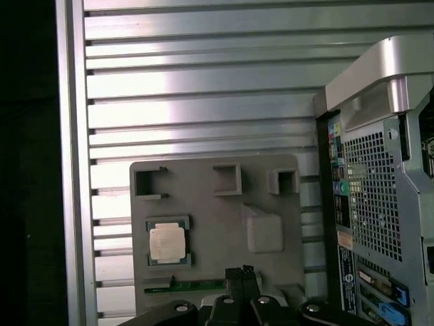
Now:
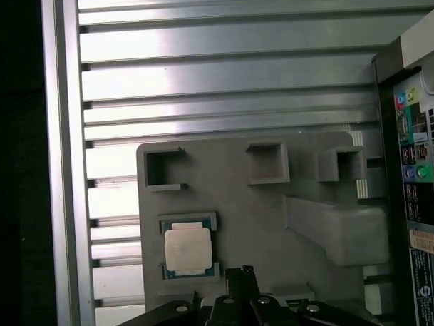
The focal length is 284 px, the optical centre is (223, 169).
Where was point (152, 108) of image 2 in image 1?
[142, 134]
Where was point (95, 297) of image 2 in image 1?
[97, 279]
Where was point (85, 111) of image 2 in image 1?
[90, 136]
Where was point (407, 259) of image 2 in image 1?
[336, 253]
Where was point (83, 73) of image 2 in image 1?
[89, 106]
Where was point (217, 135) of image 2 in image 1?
[192, 155]
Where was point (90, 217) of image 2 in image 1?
[93, 218]
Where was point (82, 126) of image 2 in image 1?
[88, 148]
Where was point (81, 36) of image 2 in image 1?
[88, 77]
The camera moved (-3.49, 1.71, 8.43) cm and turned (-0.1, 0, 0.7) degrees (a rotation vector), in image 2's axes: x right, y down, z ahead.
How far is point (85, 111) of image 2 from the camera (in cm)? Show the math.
In image 1: (90, 136)
Lens distortion: small
With the camera's turn undone = (90, 136) rotated by (0.1, 0, -0.7) degrees = (90, 137)
Parallax in y = 137 - 111 = 26 px
Pixels from centre = 137 - 169 = -32 px
Depth = (focal length · move down - pixels from centre · move ahead) / parallax = (284 · 1.71 - (-32) · 8.43) / 26 = (485.64 - (-269.76)) / 26 = 755.4 / 26 = 29.1 cm
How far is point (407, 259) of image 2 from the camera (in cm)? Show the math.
In image 1: (336, 253)
Lens distortion: small
With the camera's turn undone = (336, 253) rotated by (0.1, 0, -0.7) degrees = (337, 251)
Parallax in x = 337 - 407 = -70 px
Pixels from centre = 337 - 223 = 114 px
Depth = (focal length · move right - pixels from centre · move ahead) / parallax = (284 · (-3.49) - 114 · 8.43) / (-70) = (-991.16 - 961.02) / (-70) = -1952.18 / (-70) = 27.9 cm
